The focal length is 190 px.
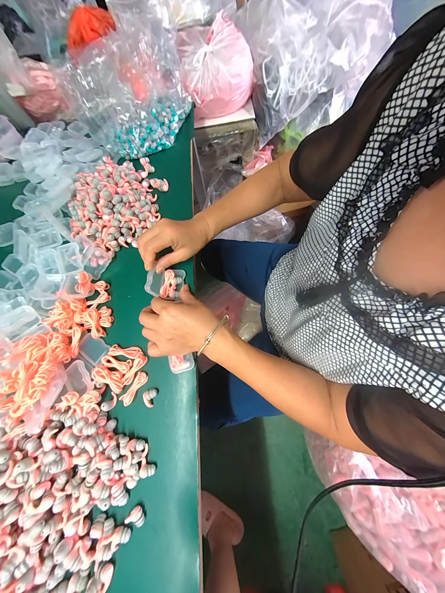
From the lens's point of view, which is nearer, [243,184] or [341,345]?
[341,345]

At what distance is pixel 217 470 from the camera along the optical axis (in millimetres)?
838

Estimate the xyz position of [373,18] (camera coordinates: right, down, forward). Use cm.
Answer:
(45.9, -84.8, 58.5)

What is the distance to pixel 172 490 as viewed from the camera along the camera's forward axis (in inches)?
9.83

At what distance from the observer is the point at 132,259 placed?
380 mm

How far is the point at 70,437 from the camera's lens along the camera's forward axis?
0.834 feet

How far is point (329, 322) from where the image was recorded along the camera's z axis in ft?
0.79

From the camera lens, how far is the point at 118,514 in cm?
24.7

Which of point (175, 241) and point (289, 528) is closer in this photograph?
point (175, 241)

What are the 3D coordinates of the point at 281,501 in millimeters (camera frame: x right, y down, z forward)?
(241, 834, 779)

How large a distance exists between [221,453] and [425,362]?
98.9 centimetres

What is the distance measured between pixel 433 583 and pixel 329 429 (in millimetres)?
615

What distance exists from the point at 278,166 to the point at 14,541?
630 mm

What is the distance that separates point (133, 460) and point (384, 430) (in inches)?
11.49

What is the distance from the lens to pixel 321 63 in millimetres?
545

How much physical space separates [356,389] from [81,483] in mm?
362

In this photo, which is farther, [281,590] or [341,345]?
[281,590]

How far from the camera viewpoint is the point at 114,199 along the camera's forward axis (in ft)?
1.17

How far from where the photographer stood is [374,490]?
477 millimetres

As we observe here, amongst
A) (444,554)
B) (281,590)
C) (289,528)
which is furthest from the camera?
(289,528)

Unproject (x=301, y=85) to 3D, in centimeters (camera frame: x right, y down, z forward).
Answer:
(23.3, -61.9, 56.1)

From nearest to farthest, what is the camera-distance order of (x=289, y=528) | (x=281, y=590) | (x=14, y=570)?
1. (x=14, y=570)
2. (x=281, y=590)
3. (x=289, y=528)

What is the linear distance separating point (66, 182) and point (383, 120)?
0.51m
